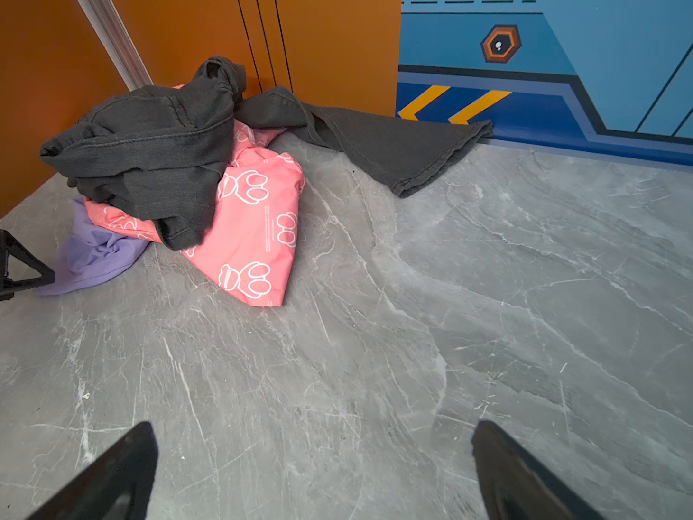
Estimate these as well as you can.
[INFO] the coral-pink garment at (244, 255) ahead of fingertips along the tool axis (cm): 26.9
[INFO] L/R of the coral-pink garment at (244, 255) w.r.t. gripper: left
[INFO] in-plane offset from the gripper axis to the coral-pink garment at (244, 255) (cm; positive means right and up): [-7.8, -7.9]
